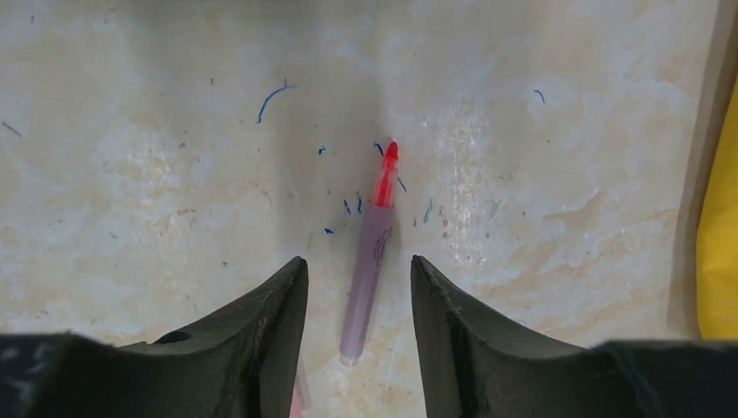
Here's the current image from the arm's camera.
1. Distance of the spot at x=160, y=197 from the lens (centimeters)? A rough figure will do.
16 cm.
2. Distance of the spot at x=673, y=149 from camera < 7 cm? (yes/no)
No.
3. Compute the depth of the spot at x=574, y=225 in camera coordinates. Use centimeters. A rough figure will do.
17 cm.
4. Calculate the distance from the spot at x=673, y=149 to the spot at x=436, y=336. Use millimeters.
141 mm.
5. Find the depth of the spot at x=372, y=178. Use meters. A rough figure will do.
0.16 m.
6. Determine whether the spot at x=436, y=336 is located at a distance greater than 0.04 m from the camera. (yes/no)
Yes.
